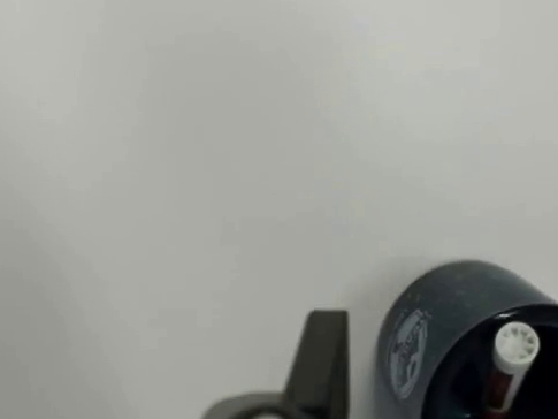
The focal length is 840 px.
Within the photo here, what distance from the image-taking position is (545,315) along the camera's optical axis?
14.17 inches

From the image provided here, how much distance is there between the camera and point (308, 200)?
0.415m

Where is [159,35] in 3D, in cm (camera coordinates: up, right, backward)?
(7.7, -5.1, -39.0)

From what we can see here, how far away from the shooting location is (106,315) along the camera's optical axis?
412 millimetres

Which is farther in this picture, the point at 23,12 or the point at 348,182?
the point at 348,182

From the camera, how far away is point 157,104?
0.396 metres

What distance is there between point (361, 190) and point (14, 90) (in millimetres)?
161

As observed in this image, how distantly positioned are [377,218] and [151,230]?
10.9cm

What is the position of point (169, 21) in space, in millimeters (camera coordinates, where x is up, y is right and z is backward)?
(83, -47, -390)

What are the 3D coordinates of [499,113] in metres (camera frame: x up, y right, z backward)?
(0.050, 0.113, -0.424)

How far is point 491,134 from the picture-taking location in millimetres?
425

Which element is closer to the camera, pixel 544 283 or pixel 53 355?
pixel 53 355

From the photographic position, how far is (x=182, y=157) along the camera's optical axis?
0.402 metres

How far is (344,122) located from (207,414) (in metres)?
0.159

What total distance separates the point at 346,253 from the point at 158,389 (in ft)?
0.371

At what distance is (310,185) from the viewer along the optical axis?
1.358 ft

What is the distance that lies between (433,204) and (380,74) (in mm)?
71

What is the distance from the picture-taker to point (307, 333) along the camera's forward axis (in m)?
0.142

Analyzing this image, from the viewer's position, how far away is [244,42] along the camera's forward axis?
0.396 meters

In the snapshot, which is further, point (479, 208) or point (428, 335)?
point (479, 208)

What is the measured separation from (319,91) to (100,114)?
3.89 inches
